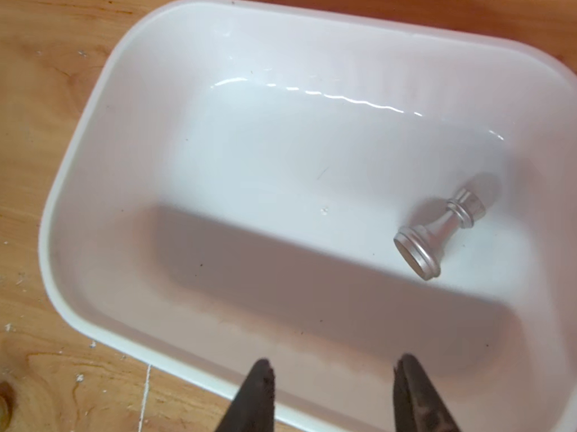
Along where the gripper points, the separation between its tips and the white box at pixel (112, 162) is 12.9 cm.
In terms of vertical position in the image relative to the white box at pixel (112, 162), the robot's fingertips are further down.
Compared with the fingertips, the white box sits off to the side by 12.9 cm to the left.
